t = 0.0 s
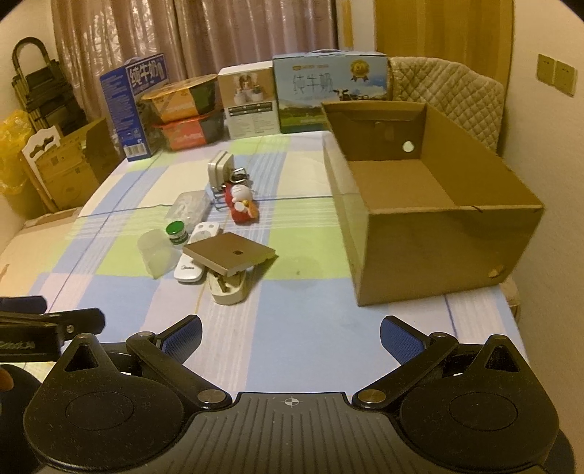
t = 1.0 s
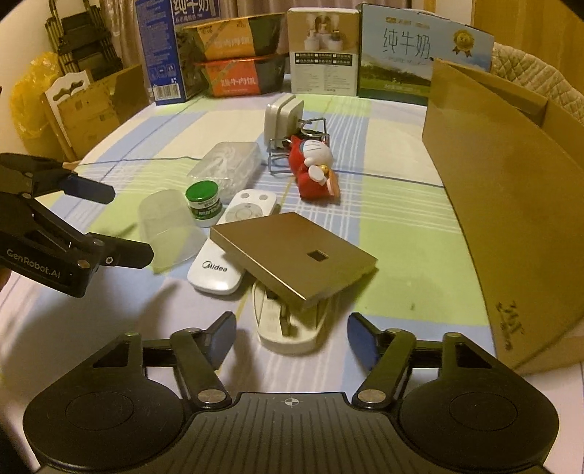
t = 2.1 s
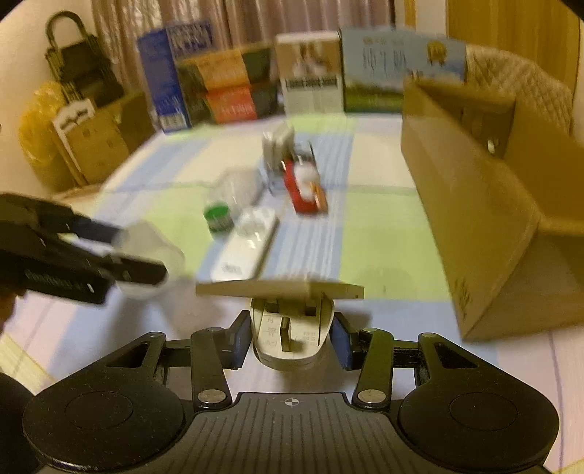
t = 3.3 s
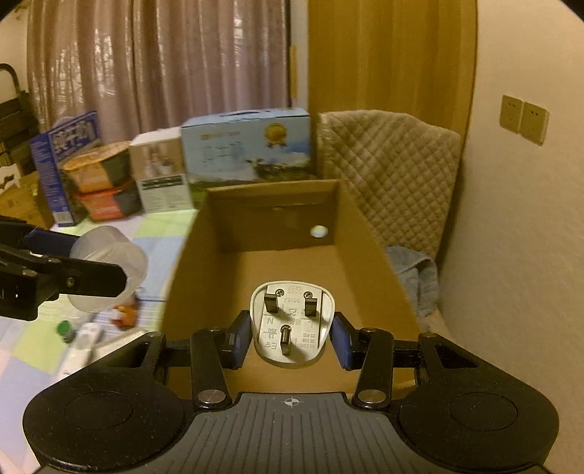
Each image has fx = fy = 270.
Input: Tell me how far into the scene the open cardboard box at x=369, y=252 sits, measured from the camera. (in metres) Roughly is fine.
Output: Depth: 0.32 meters.
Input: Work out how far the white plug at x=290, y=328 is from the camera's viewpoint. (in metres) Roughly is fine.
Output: Looks like 0.14 meters.
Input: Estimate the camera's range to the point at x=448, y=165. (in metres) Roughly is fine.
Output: Close to 0.66 meters.
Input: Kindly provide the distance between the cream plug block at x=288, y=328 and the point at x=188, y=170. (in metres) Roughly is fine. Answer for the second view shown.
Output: Roughly 0.25 meters in a straight line.
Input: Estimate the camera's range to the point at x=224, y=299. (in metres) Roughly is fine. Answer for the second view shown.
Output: It's 0.19 meters away.
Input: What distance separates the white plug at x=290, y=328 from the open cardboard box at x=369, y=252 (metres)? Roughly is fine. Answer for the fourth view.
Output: Estimated: 0.21 meters.
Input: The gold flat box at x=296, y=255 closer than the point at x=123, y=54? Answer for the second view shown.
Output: Yes
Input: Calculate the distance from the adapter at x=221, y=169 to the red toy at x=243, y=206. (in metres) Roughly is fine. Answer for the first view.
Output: About 0.10 meters, straight-line.
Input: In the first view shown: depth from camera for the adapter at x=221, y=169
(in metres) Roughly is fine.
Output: Depth: 0.45 meters.
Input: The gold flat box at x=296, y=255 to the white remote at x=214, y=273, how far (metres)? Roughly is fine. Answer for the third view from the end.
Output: Looks like 0.06 meters.
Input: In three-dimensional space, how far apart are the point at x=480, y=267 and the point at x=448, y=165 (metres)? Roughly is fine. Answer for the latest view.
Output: It's about 0.31 meters.
